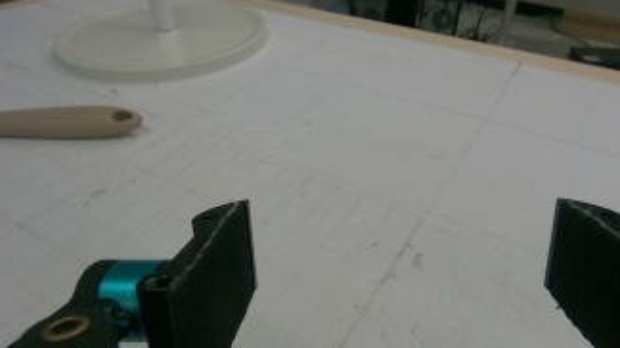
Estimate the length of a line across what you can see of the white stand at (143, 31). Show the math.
Actual size ≈ 20.9 cm
Opposite edges: (64, 31), (265, 31)
Size in pixels = 265 - 64 = 201 px
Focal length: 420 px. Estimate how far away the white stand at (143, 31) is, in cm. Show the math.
Distance = focal length * actual size / size in pixels = 420 * 20.9 / 201 = 43.7 cm
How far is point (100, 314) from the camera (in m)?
0.065
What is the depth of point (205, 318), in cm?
7.5
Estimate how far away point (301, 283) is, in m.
0.208
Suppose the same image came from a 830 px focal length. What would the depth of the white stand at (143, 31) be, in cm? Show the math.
Distance = focal length * actual size / size in pixels = 830 * 20.9 / 201 = 86.3 cm
